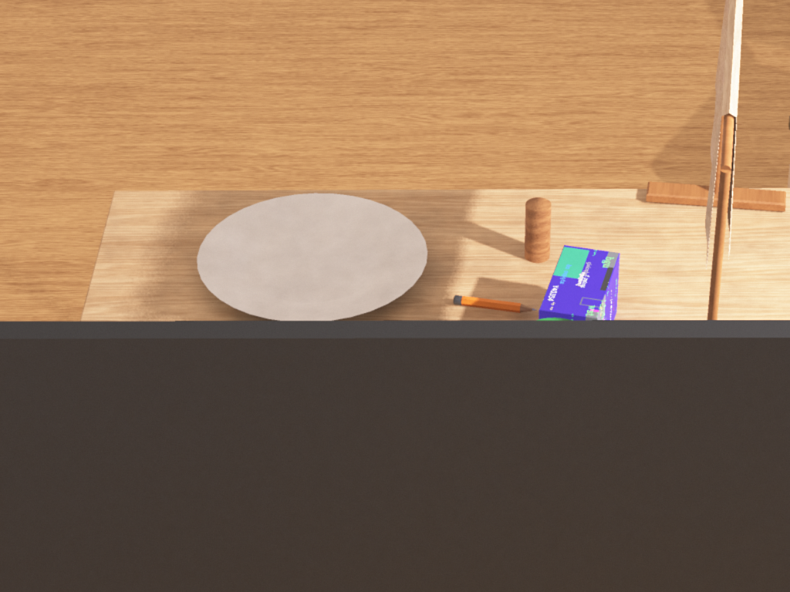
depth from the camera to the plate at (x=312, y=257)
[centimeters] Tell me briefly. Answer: Roughly 220 cm.
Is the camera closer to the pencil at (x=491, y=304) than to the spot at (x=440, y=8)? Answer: yep
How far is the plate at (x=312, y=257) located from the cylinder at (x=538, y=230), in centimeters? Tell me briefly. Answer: Around 26 cm, point to point.
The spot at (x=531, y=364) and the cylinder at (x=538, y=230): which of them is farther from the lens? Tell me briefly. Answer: The cylinder at (x=538, y=230) is the farther one.
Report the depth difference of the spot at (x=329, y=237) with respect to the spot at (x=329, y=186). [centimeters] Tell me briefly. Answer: Around -186 cm, I think.
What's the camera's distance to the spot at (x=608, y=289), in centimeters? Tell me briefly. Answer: Estimated at 202 cm.
